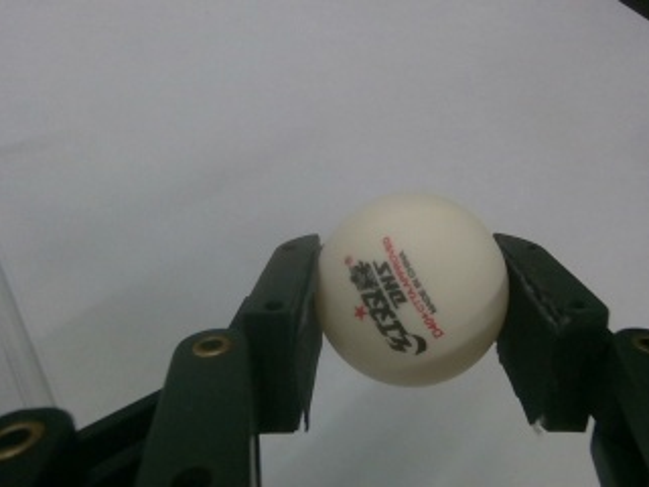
| the white ping-pong ball seen at (412, 287) depth | 6.6 centimetres |
| the spot at pixel (540, 122) distance from viewpoint | 29.4 centimetres |
| true distance the white ping-pong ball seen at (412, 287) to the spot at pixel (39, 315) | 16.7 centimetres |
